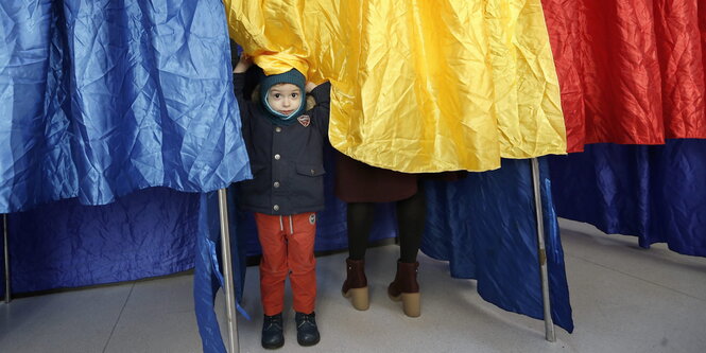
Query: Say the depth of the booth frame leg near [541, 253]. (Unit: feet) Round it.
Result: 6 feet.
Query: point [398, 145] or the blue curtain near [500, 239] nearer to camera
Result: Point [398, 145].
Query: distance from the red trousers near [287, 261] to the young boy near [285, 192] in feet? Round it.
Result: 1 foot.
Query: how far between the blue curtain near [500, 239] and point [652, 232]
(Unit: feet) Round it.
Result: 4 feet.
Query: Estimate, in the real 3D scene, the distance from the brown ankle boot near [407, 288] to the knit beanie hat near [282, 80]. (Unit: feet) Round it.
Result: 3 feet.
Query: the depth at the red trousers in feet? Round it.
Result: 6 feet.
Query: Say which is nearer to the lens: point [454, 66] or the brown ankle boot near [407, 288].
Result: Point [454, 66].
